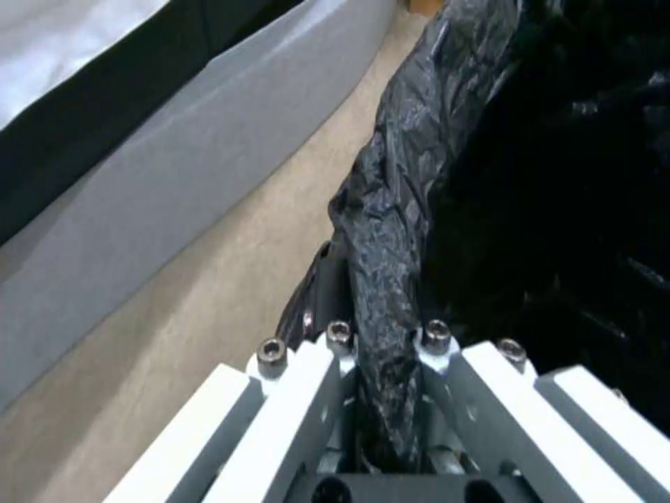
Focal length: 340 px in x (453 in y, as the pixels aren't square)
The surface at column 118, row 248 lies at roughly 43.3 centimeters from the camera.
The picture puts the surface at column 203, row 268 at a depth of 52.5 centimeters.
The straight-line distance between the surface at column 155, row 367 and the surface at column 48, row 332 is 12.5 centimeters.
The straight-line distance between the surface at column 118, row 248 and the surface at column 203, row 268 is 12.1 centimeters.
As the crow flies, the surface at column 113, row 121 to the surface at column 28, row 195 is 9.3 centimeters.
